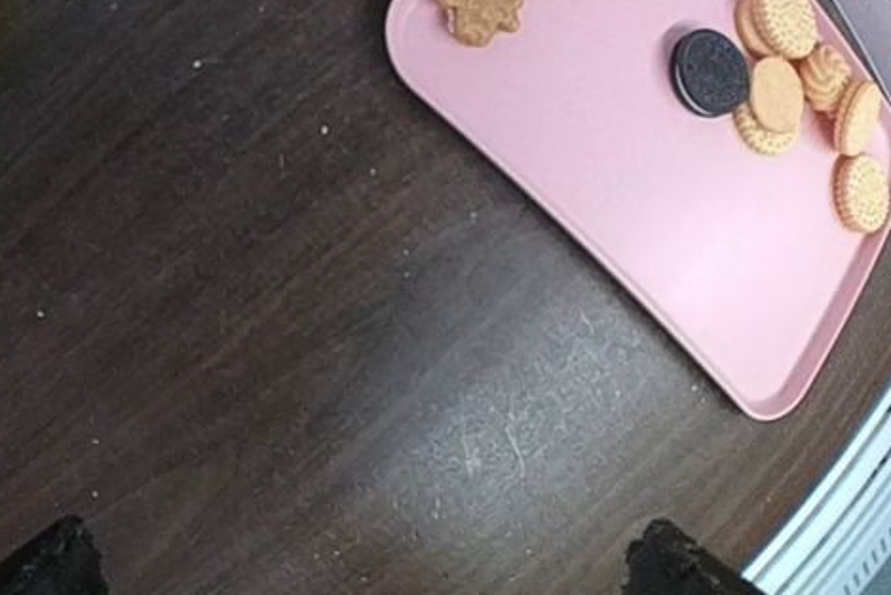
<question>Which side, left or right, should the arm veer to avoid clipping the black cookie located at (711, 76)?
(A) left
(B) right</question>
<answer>A</answer>
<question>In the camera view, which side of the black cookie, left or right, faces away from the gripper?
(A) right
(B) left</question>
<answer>A</answer>
